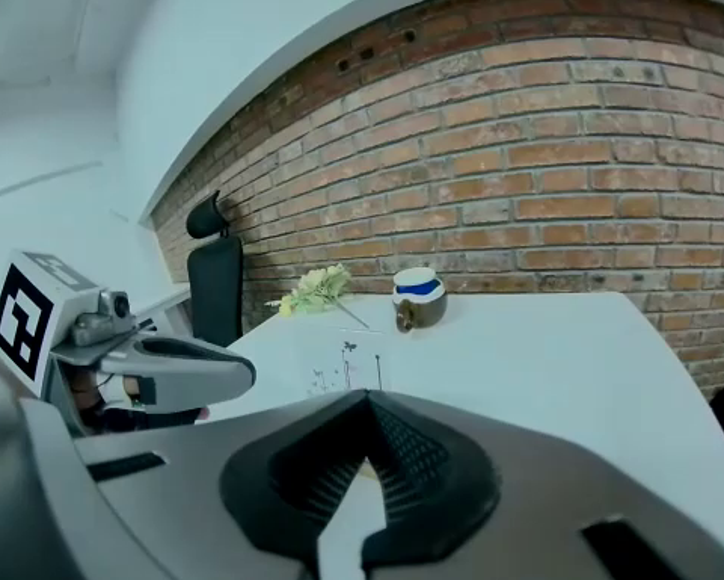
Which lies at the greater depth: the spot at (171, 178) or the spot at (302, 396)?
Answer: the spot at (171, 178)
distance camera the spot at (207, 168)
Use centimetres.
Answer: 93.1 centimeters
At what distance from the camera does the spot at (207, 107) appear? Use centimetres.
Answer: 59.3 centimeters
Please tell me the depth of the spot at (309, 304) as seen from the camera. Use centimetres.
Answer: 56.7 centimeters
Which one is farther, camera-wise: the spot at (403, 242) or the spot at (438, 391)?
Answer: the spot at (403, 242)
